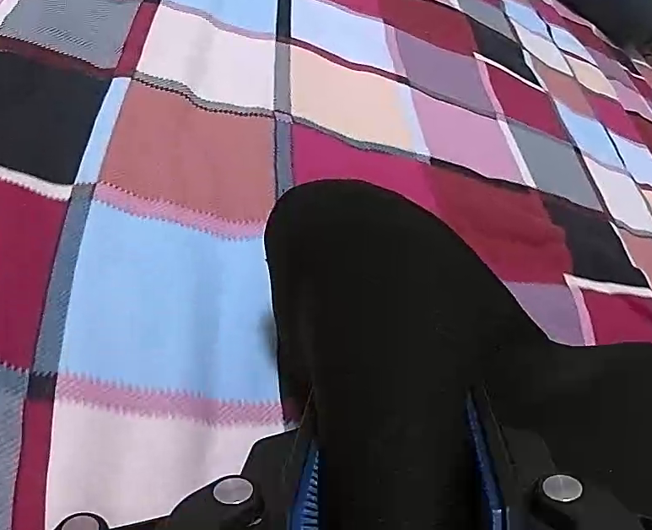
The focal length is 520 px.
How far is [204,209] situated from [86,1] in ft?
0.439

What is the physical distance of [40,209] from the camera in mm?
141

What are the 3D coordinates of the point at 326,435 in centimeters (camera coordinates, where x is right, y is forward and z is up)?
(0.0, 10.2, -3.5)

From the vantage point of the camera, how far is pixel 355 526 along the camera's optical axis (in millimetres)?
91

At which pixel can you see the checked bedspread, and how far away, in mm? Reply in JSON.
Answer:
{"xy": [58, 135], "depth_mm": 158}

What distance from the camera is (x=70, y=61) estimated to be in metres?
0.179

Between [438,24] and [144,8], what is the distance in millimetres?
217

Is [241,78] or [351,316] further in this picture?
[241,78]

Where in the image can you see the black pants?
(385, 303)

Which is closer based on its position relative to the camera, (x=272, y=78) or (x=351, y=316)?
(x=351, y=316)

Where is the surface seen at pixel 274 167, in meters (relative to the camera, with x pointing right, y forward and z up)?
(-0.020, 0.192, 0.036)

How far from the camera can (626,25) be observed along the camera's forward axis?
57.4cm

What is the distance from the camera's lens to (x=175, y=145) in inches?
7.02

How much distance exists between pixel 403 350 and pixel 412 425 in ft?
0.056

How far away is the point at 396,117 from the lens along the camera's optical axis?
0.813ft

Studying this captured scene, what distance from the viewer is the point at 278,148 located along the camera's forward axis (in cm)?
20.0

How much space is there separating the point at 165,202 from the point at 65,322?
5.4 centimetres

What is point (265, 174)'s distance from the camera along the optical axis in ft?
0.619

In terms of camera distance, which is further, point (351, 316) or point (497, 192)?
point (497, 192)
